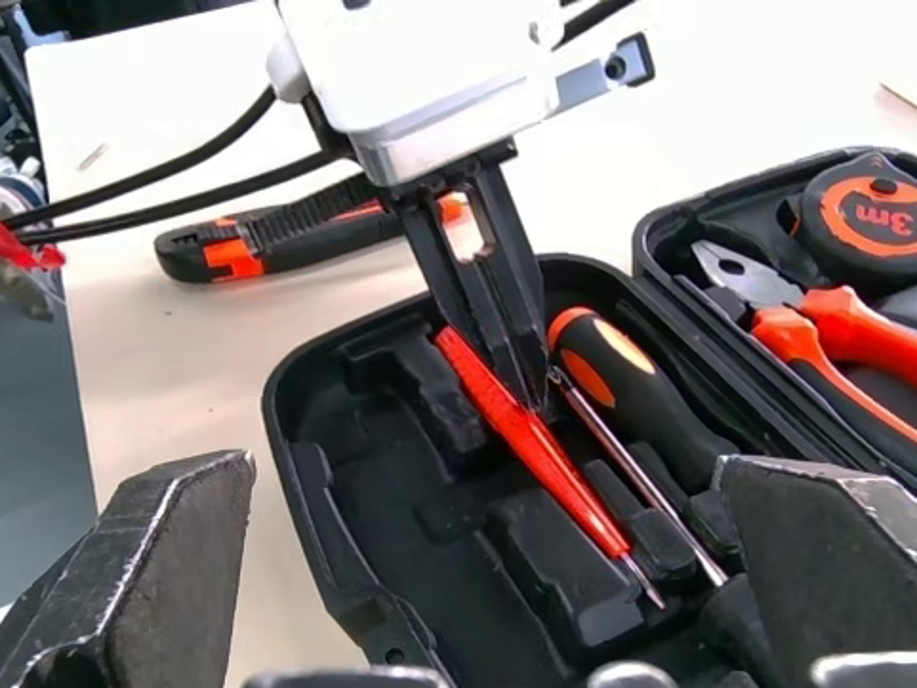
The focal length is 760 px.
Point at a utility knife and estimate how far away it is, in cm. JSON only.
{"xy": [285, 233], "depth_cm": 30.5}
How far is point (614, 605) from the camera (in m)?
0.19
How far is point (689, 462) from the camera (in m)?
0.21
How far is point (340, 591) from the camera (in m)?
0.19
